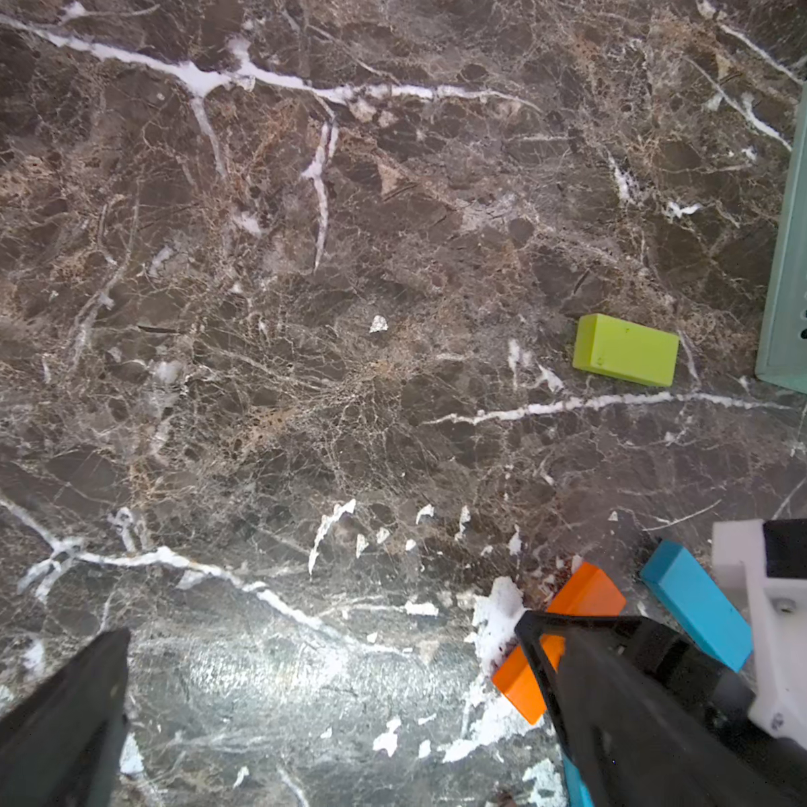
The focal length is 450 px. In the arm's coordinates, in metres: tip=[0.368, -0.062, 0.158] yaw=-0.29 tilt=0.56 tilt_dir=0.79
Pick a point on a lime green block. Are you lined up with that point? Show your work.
Lime green block: at (626, 351)
Going straight down, the gripper lands at: (267, 512)
Gap right in the image: about 0.208 m
Gap up in the image: about 0.081 m
Image right, in the arm's axes = (cos(yaw), sin(yaw)) = (cos(-0.29), sin(-0.29)) = (0.958, -0.286)
Image up, in the arm's axes = (-sin(yaw), cos(yaw)) = (0.286, 0.958)
Move = gap right * image right + gap up * image up = 0.208 * (0.958, -0.286) + 0.081 * (0.286, 0.958) = (0.222, 0.018) m
Goal = tip + move = (0.368, -0.062) + (0.222, 0.018) = (0.590, -0.044) m
Distance to move = sqrt(0.222^2 + 0.018^2) = 0.223 m
Lined up (within 0.02 m)? 0.223 >= 0.02, so no
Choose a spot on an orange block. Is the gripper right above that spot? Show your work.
Orange block: at (590, 595)
Going straight down, the gripper lands at: (267, 512)
Gap right in the image: about 0.183 m
Gap up in the image: about -0.053 m
Image right, in the arm's axes = (cos(yaw), sin(yaw)) = (cos(-0.29), sin(-0.29)) = (0.958, -0.286)
Image up, in the arm's axes = (-sin(yaw), cos(yaw)) = (0.286, 0.958)
Move = gap right * image right + gap up * image up = 0.183 * (0.958, -0.286) + (-0.053) * (0.286, 0.958) = (0.160, -0.103) m
Goal = tip + move = (0.368, -0.062) + (0.160, -0.103) = (0.528, -0.165) m
Distance to move = sqrt(0.160^2 + (-0.103)^2) = 0.190 m
Lined up (within 0.02 m)? 0.190 >= 0.02, so no
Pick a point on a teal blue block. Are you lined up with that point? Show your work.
Teal blue block: at (676, 578)
Going straight down, the gripper lands at: (267, 512)
Gap right in the image: about 0.246 m
Gap up in the image: about -0.050 m
Image right, in the arm's axes = (cos(yaw), sin(yaw)) = (cos(-0.29), sin(-0.29)) = (0.958, -0.286)
Image up, in the arm's axes = (-sin(yaw), cos(yaw)) = (0.286, 0.958)
Move = gap right * image right + gap up * image up = 0.246 * (0.958, -0.286) + (-0.050) * (0.286, 0.958) = (0.221, -0.118) m
Goal = tip + move = (0.368, -0.062) + (0.221, -0.118) = (0.589, -0.180) m
Distance to move = sqrt(0.221^2 + (-0.118)^2) = 0.251 m
Lined up (within 0.02 m)? 0.251 >= 0.02, so no
